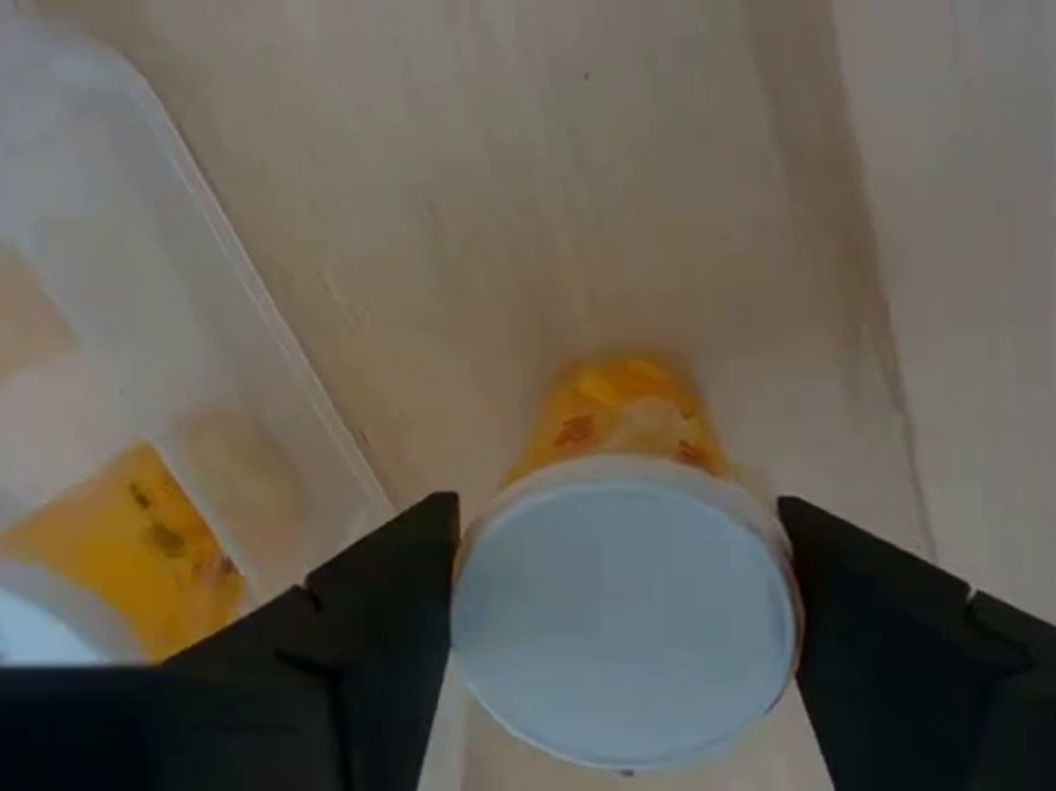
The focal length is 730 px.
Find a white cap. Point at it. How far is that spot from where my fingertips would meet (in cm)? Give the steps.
Where the fingertips would meet: at (623, 539), depth ≈ 11.0 cm
White cap: at (623, 610), depth ≈ 9.1 cm
Ahead = object depth - fingertip depth = 9.1 - 11.0 = -1.9 cm
Right of the fingertips ≈ -0.2 cm
Down from the fingertips ≈ 0.6 cm
Distance = √(ahead² + right² + down²) = √((-1.9)² + (-0.2)² + 0.6²) = 2.0 cm
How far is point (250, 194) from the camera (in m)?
0.148
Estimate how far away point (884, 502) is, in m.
0.162
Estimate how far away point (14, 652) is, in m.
0.105
